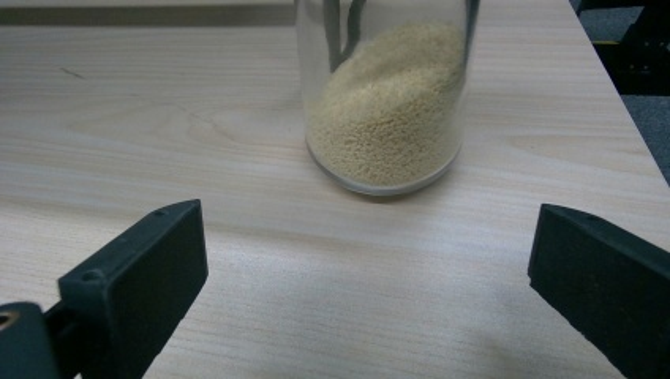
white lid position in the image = No white lid in view
